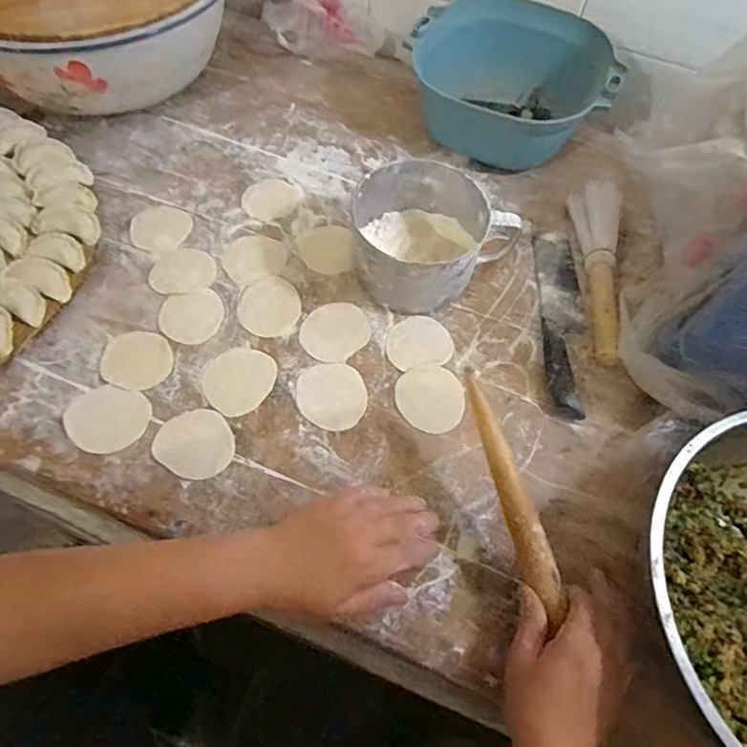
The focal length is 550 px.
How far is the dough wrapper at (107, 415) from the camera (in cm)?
52.4
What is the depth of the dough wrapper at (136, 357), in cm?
55.5
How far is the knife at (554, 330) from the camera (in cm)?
61.6
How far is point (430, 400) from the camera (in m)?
0.56
